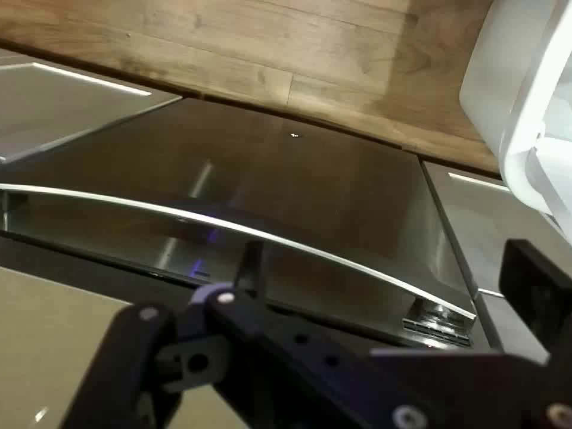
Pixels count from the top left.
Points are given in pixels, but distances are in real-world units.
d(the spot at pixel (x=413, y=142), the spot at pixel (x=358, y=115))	16.9 cm
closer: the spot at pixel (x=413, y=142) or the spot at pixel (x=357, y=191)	The spot at pixel (x=357, y=191)
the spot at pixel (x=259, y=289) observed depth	12.9 cm
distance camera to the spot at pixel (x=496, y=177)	118.5 cm
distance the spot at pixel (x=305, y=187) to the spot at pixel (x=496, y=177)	70.5 cm
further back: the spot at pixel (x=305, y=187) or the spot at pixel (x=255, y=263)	The spot at pixel (x=305, y=187)
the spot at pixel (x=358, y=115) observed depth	119.1 cm
